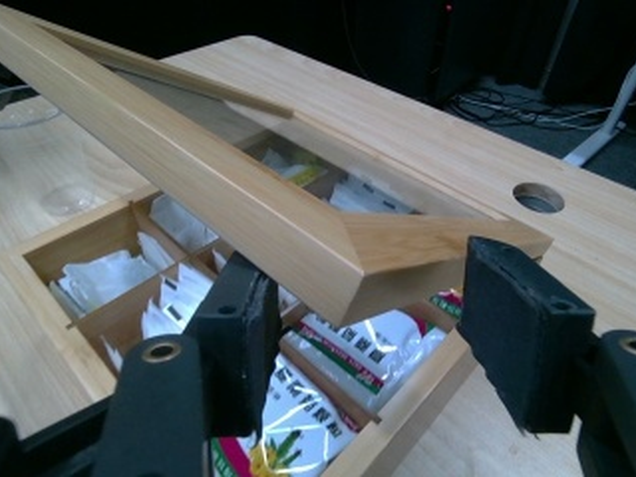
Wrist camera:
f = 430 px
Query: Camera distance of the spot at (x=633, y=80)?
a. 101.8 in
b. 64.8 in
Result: b. 64.8 in
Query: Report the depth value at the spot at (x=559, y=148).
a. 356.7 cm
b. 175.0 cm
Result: b. 175.0 cm
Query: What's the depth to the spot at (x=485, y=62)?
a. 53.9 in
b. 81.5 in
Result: b. 81.5 in
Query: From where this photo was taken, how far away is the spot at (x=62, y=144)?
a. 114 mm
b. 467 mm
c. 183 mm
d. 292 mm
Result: b. 467 mm
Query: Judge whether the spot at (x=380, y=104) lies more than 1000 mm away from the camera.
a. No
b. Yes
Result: a. No
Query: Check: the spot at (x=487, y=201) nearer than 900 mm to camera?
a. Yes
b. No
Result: a. Yes
